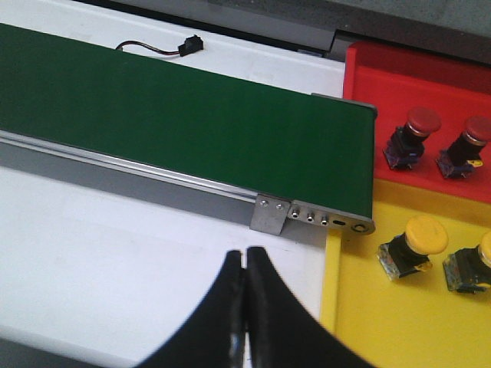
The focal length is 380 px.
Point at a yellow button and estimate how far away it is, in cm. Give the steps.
Position in the image: (426, 237)
Opposite edges: (406, 234), (446, 234)
Size in pixels = 446 - 406 = 40 px
Physical size ≈ 3.6 cm
Distance from the camera = focal length * physical size / size in pixels = 380 * 3.6 / 40 = 34.2 cm
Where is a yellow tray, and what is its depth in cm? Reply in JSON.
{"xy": [408, 322], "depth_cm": 36.4}
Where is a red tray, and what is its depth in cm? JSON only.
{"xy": [396, 80], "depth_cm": 57.5}
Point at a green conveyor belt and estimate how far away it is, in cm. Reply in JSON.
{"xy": [266, 139], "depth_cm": 39.4}
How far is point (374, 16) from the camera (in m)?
0.516
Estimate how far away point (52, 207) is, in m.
0.403
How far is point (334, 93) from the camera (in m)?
0.547
